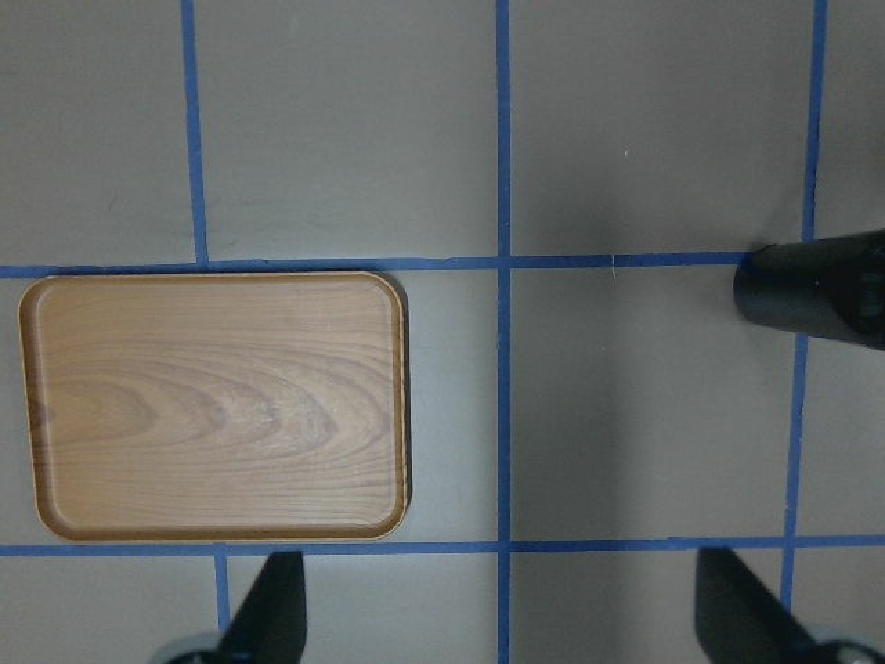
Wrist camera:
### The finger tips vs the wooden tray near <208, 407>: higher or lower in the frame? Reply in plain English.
In the frame, the finger tips appear lower than the wooden tray near <208, 407>.

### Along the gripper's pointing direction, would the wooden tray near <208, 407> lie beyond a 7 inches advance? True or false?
True.

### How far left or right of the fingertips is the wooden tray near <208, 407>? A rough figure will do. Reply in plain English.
Best guess: 8 inches left.

